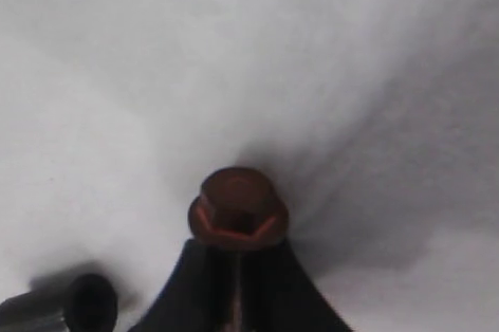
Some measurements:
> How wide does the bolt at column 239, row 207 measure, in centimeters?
The real-world width of the bolt at column 239, row 207 is close to 1.9 centimeters.
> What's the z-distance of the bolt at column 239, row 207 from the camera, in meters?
Looking through the camera, the bolt at column 239, row 207 is about 0.097 meters away.
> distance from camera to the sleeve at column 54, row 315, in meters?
The estimated depth of the sleeve at column 54, row 315 from the camera is 0.126 meters.
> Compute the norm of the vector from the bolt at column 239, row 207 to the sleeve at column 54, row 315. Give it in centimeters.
Between the bolt at column 239, row 207 and the sleeve at column 54, row 315, the distance is 6.1 centimeters.
